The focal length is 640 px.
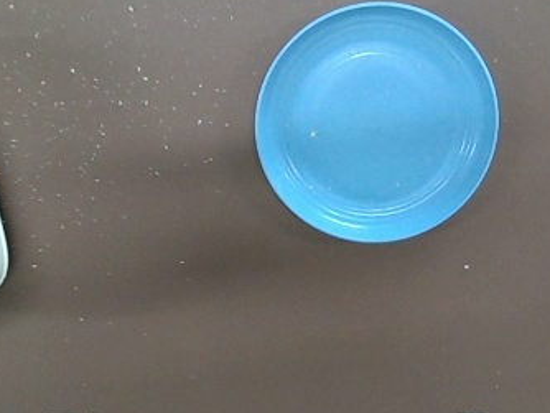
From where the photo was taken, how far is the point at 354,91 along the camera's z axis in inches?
20.53

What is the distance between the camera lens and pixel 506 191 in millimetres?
549

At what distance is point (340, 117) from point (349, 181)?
56mm

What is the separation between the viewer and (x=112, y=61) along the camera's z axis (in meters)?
0.53

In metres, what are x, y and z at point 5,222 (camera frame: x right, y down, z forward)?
(-0.233, 0.014, 0.567)

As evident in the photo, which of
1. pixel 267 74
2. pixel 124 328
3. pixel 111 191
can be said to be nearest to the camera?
pixel 267 74

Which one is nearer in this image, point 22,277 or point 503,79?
point 503,79

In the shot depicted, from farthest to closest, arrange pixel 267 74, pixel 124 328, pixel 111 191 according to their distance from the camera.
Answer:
pixel 124 328 > pixel 111 191 > pixel 267 74

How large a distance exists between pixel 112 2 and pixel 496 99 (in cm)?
31.7

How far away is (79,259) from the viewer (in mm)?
576

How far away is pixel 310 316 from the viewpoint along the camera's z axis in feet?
1.93

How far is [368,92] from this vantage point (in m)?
0.52

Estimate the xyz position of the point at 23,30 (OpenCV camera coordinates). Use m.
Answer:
(-0.202, -0.142, 0.519)

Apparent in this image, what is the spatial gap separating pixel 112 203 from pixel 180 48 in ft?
0.48

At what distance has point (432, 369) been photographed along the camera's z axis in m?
0.60

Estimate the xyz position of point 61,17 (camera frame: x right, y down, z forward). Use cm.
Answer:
(-17.1, -15.2, 51.6)

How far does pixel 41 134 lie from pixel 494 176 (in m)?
0.39

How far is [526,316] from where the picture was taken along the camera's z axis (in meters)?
0.58

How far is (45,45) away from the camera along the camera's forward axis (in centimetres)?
52.2

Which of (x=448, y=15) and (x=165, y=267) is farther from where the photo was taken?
(x=165, y=267)

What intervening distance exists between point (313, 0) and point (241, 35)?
0.07 metres

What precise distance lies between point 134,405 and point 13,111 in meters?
0.29

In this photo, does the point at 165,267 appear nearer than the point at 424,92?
No
